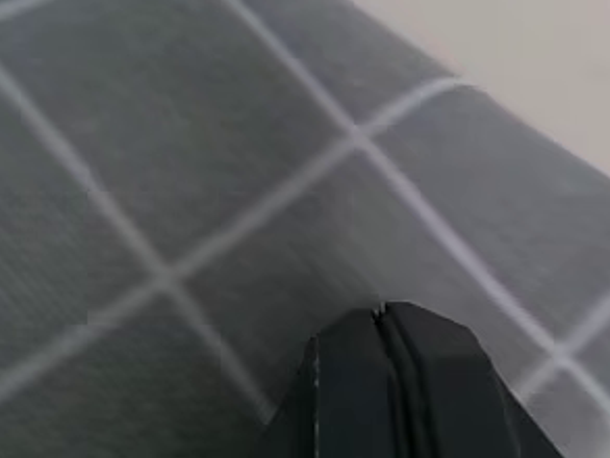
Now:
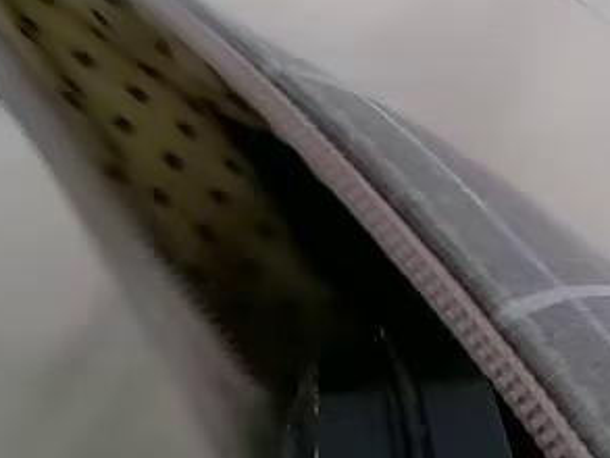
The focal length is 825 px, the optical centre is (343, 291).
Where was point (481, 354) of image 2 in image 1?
moved
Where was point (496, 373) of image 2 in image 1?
moved
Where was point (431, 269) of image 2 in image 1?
moved
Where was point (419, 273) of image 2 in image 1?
moved
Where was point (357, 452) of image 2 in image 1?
on the gripper
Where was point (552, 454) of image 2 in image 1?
on the gripper
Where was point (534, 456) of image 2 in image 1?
on the gripper
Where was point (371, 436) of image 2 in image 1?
on the gripper
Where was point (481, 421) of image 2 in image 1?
on the gripper
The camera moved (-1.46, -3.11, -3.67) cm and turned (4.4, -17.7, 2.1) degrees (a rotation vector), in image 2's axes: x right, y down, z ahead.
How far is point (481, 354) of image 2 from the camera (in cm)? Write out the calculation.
Same point in image 1: it moved, so can't triangulate
Depth ≈ 7.2 cm
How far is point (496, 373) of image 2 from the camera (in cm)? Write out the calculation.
Same point in image 1: it moved, so can't triangulate
Depth ≈ 7.1 cm
